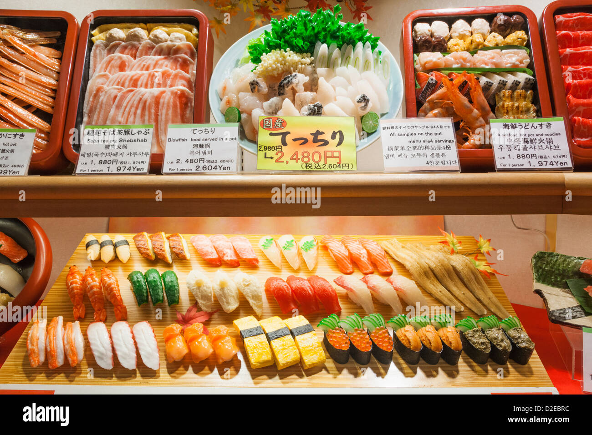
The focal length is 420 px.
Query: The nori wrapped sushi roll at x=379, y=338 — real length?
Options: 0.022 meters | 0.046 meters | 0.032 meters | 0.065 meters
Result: 0.065 meters
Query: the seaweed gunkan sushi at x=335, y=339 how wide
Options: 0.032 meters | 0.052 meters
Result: 0.032 meters
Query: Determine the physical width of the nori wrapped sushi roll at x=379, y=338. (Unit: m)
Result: 0.026 meters.
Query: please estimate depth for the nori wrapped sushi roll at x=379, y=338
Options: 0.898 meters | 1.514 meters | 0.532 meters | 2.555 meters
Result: 0.532 meters
